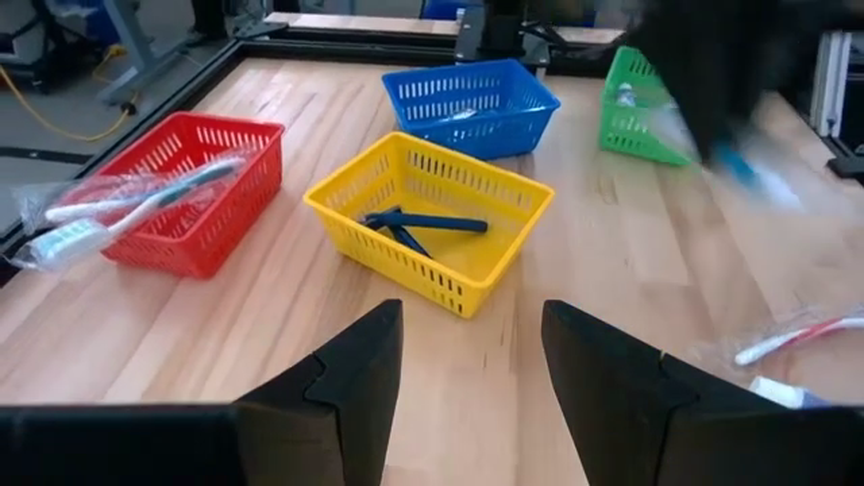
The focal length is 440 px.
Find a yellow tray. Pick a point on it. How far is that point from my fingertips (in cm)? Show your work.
Where the fingertips would meet: pixel (476, 323), depth ≈ 11.0 cm
Yellow tray: pixel (409, 174), depth ≈ 38.7 cm
Ahead = object depth − fingertip depth = 38.7 − 11.0 = 27.7 cm
Right of the fingertips ≈ -3.3 cm
Down from the fingertips ≈ -8.3 cm
Straight-line distance = √(ahead² + right² + down²) = √(27.7² + (-3.3)² + (-8.3)²) = 29.1 cm
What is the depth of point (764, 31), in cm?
19.6
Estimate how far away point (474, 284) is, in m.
0.259
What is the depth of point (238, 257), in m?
0.349
